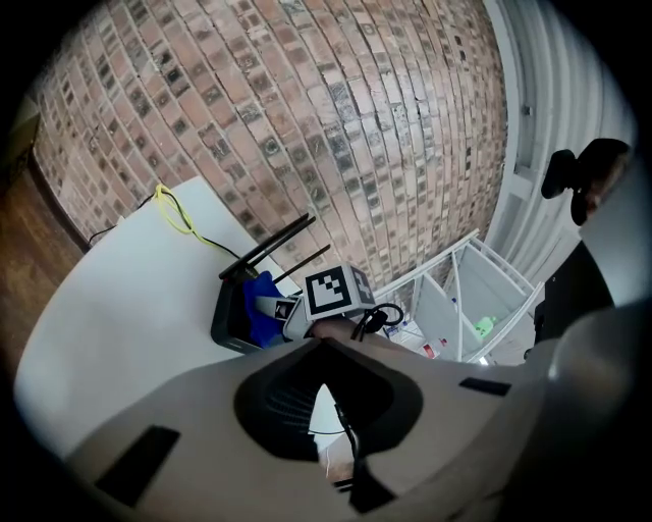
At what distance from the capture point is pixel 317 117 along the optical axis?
1.128 ft

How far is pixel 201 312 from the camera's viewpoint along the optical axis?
0.201 metres

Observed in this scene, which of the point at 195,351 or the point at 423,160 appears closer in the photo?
the point at 195,351

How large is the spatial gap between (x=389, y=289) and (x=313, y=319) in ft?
2.762

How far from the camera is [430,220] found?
72.5cm

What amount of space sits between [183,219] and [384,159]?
60.7 cm

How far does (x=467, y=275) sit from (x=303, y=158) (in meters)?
1.437

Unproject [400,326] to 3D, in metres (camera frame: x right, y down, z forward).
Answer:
(0.603, 0.545, 1.096)

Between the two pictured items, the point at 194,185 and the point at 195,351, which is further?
the point at 194,185

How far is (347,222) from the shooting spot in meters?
0.596

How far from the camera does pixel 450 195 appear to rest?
2.144 ft

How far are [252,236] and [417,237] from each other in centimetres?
81.2

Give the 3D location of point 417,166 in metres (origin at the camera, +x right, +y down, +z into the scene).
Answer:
(0.372, -0.374, 0.514)

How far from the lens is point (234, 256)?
0.366m

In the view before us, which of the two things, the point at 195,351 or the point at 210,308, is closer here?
the point at 195,351

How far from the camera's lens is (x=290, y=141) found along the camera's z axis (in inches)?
14.51

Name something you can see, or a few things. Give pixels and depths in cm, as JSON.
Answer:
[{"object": "cloth", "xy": [262, 330], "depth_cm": 23.3}, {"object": "router", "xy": [233, 318], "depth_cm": 21.3}]

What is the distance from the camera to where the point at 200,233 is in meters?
0.273
